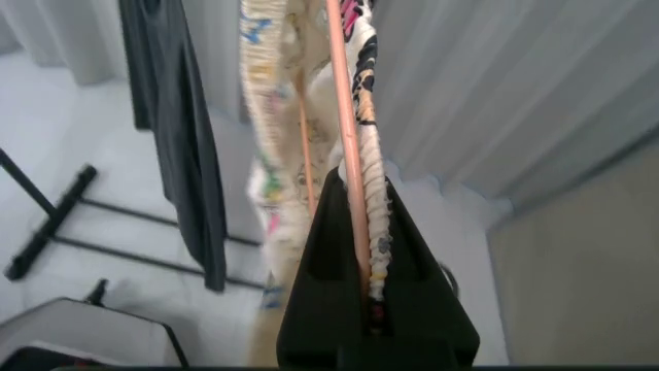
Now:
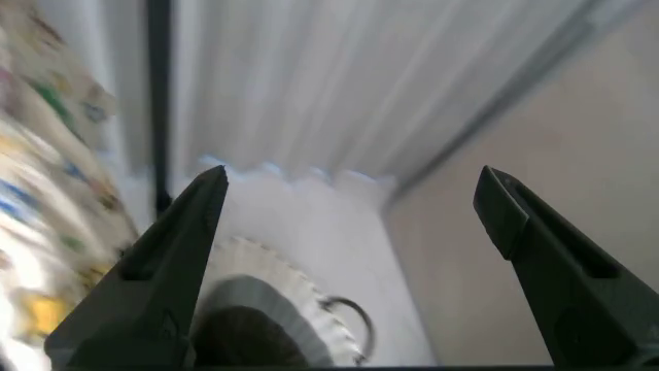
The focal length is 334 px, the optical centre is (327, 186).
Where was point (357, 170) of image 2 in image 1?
[472, 186]
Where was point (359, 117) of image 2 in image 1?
[485, 129]
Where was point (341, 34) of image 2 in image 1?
[483, 44]
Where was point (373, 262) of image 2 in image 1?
[469, 276]
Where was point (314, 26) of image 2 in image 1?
[460, 35]
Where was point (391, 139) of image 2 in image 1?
[514, 159]
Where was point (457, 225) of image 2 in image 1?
[572, 256]
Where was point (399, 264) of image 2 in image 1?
[496, 287]
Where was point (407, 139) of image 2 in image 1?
[531, 163]
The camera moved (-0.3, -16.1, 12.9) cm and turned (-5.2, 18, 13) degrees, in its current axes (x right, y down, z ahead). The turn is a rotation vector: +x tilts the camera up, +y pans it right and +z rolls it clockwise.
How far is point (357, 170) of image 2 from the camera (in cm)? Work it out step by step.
Same point in image 1: (472, 186)
Lens distortion: small
Without the rotation = (472, 186) rotated by (5.2, -18, -13) degrees = (354, 138)
Disparity in y = 138 - 170 = -32 px
Pixels from centre = 138 - 186 = -48 px
Depth = (focal length * move down - pixels from centre * move ahead) / disparity = (334 * (-16.1) - (-48) * 12.9) / (-32) = (-5377.4 - (-619.2)) / (-32) = -4758.2 / (-32) = 148.7 cm
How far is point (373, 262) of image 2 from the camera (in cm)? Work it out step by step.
Same point in image 1: (469, 276)
Lens distortion: small
Without the rotation = (469, 276) rotated by (5.2, -18, -13) degrees = (367, 219)
Disparity in y = 219 - 262 = -43 px
Pixels from centre = 219 - 186 = 33 px
Depth = (focal length * move down - pixels from centre * move ahead) / disparity = (334 * (-16.1) - 33 * 12.9) / (-43) = (-5377.4 - 425.7) / (-43) = -5803.1 / (-43) = 135.0 cm
